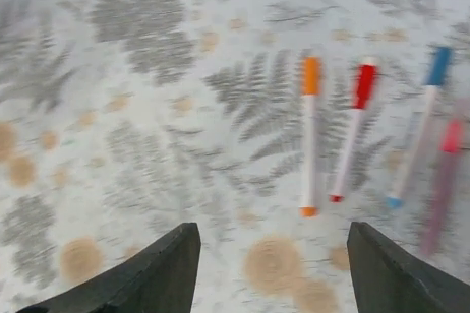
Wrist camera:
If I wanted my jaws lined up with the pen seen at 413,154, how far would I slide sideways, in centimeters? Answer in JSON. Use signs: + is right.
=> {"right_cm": 9.9}
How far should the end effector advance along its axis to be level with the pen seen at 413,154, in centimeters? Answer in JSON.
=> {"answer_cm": 13.3}
